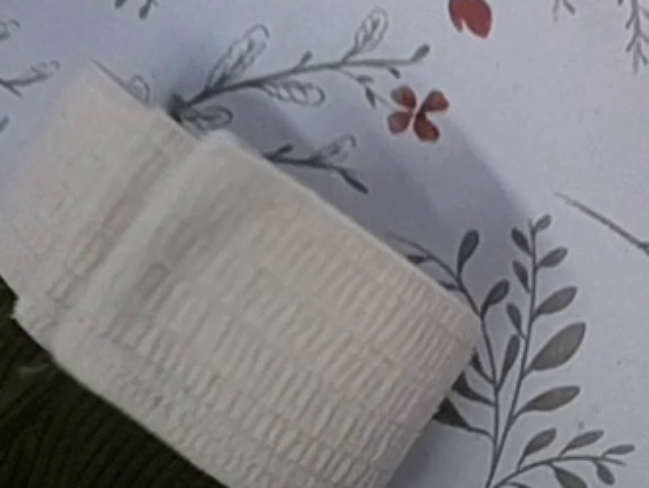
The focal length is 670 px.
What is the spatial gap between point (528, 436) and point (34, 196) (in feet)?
0.29

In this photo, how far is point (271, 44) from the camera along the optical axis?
13.1 cm

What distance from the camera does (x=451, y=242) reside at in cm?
11.4

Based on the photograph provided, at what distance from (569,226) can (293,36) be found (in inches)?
2.58

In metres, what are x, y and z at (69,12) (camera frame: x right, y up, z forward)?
(-0.059, 0.053, 0.140)

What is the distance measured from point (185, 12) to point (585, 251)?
0.10m

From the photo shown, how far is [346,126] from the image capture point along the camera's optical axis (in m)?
0.12

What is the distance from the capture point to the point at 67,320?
0.09 m

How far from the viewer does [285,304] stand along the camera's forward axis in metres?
0.09

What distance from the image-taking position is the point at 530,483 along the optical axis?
100 millimetres

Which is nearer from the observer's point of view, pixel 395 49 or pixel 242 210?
pixel 242 210

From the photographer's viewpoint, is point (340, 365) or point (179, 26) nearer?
point (340, 365)

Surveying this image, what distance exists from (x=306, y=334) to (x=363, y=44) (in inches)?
2.56

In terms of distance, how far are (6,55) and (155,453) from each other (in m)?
0.10

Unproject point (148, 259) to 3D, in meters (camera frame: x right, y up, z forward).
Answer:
(-0.024, -0.002, 0.090)

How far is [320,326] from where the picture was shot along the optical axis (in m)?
0.09

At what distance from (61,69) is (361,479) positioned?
10.5 centimetres

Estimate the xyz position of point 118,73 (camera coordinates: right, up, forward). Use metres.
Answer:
(-0.043, 0.036, 0.133)

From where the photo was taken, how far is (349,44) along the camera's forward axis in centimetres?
12.9

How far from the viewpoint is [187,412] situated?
0.292 ft
